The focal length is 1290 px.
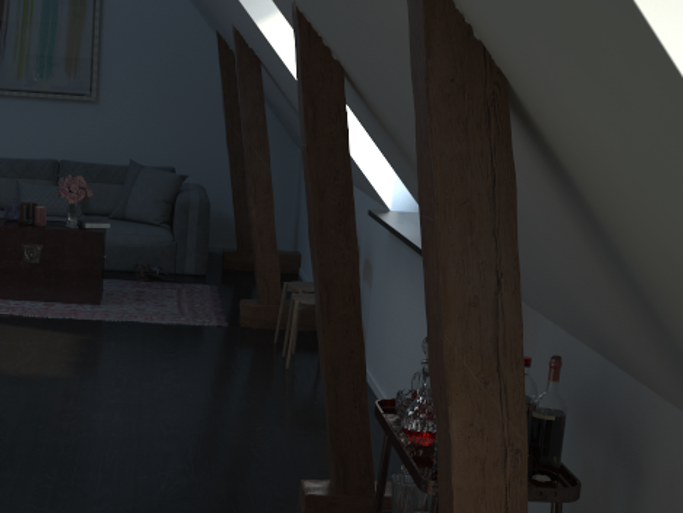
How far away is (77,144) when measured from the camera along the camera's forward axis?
1088 cm

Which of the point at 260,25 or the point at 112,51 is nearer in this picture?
the point at 260,25

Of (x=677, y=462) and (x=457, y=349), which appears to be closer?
(x=457, y=349)

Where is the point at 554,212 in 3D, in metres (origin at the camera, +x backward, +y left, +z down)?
(-2.77, -0.45, -0.09)

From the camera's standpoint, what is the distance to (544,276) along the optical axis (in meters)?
3.50

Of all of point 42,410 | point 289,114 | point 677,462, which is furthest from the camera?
point 289,114

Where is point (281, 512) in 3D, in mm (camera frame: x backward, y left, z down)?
(-4817, 227, 966)

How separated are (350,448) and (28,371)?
8.45 ft

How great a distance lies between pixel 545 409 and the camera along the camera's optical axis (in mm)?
3128

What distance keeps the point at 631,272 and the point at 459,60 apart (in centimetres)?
53

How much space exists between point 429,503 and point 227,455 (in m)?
2.01

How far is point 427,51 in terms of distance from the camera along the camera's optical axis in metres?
2.30

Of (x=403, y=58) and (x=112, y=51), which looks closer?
(x=403, y=58)

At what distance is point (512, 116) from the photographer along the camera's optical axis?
8.24ft

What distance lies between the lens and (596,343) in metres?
3.45

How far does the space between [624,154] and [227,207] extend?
9.28 meters

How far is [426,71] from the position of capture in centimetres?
231

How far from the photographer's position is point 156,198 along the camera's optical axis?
10.0 metres

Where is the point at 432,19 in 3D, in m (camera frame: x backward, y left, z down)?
(-2.30, -0.16, -0.41)

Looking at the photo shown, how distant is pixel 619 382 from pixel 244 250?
23.3ft

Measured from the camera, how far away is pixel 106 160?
35.9 ft

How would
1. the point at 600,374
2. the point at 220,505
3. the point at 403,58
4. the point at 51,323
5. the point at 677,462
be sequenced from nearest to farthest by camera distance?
1. the point at 677,462
2. the point at 403,58
3. the point at 600,374
4. the point at 220,505
5. the point at 51,323

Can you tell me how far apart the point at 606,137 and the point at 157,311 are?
6.59 m
